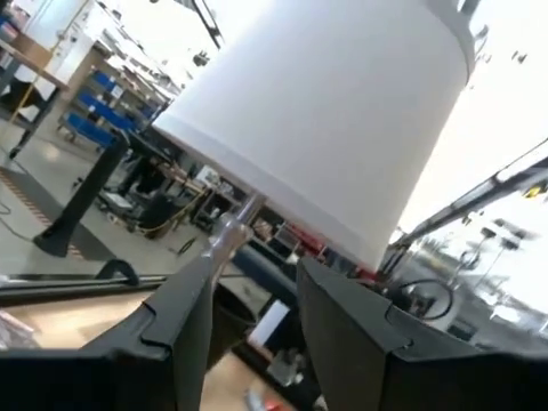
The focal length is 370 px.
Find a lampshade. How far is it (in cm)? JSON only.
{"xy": [312, 112], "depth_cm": 26.6}
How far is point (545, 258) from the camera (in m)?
4.444
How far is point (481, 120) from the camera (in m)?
3.486
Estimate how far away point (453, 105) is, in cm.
31.3
